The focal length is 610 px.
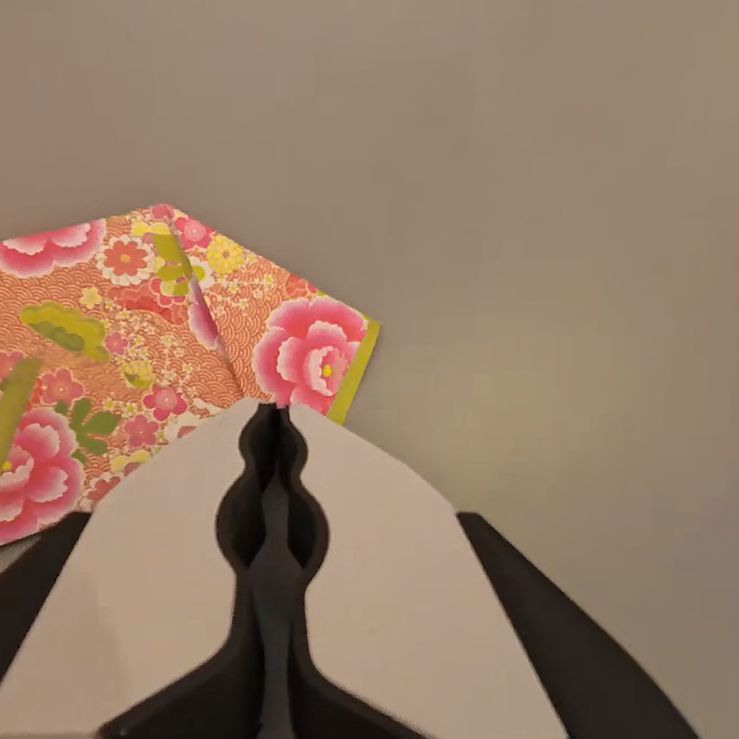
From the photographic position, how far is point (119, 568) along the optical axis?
0.248 ft

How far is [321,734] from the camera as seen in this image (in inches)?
2.60

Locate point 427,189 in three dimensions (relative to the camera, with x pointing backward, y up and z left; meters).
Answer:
(-0.169, 0.044, -0.013)

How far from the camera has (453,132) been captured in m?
0.175

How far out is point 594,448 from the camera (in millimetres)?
159

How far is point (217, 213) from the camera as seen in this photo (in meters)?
0.156

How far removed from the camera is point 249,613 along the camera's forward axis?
0.072 meters

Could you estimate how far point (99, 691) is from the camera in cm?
5.9

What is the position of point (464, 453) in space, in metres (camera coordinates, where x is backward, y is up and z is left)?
(-0.152, -0.022, -0.022)

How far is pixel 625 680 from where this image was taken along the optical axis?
70mm

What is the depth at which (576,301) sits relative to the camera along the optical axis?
169mm

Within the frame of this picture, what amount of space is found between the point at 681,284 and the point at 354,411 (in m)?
0.092

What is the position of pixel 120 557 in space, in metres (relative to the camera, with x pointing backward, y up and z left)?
(-0.077, -0.026, 0.035)
